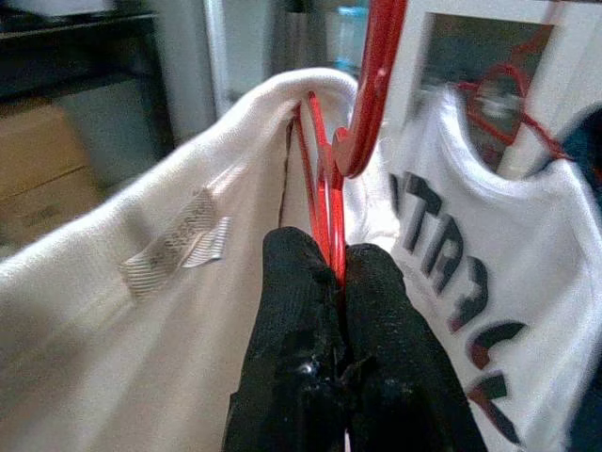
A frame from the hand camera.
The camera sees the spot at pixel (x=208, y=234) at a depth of 0.144 m.
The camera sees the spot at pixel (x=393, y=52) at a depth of 0.061 m.
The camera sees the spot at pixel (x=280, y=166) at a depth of 0.158 m.
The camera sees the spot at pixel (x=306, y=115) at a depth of 0.149 m.
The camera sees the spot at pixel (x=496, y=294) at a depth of 0.361 m.
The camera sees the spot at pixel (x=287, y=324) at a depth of 0.063 m.
